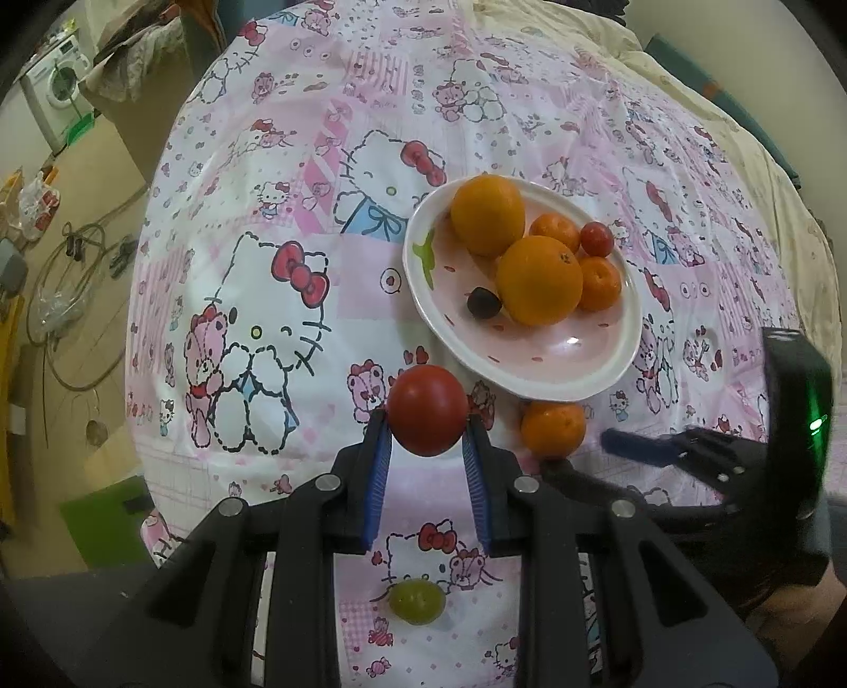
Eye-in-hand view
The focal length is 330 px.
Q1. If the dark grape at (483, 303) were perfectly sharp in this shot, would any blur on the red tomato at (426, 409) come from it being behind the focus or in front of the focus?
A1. In front of the focus.

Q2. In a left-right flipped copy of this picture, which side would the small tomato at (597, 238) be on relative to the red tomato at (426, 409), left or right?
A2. Left.

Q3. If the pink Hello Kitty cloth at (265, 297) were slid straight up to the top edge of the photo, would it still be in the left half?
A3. Yes.

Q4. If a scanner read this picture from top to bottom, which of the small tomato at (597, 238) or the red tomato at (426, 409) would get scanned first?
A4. The small tomato.

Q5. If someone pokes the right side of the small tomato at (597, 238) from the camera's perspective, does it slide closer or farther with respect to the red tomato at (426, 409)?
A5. Closer.

